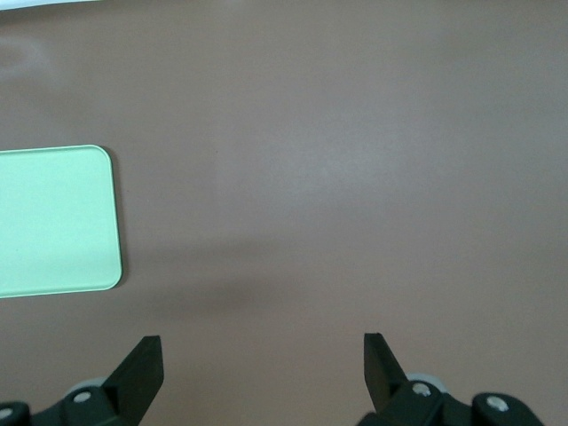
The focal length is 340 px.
Give me the depth of the surface at x=130, y=234. approximately 62.9 centimeters
What distance is the surface at x=423, y=357 from the camera at? approximately 64.8 centimeters
How far does the surface at x=539, y=226 lie from the point of view of this shot? approximately 63.7 centimeters
The surface at x=130, y=234 to the surface at x=536, y=228, how far? approximately 75.4 centimeters
Judging from the image, how far is the surface at x=206, y=336 from the surface at x=419, y=327? approximately 40.1 centimeters
Looking at this photo, what's the depth of the surface at x=536, y=228? approximately 63.7 centimeters
Taking depth into account, what's the distance between the surface at x=481, y=118 and the surface at x=539, y=226? approximately 23.1 centimeters
Please report the distance between the lens and the surface at x=481, y=118. approximately 62.5 centimeters
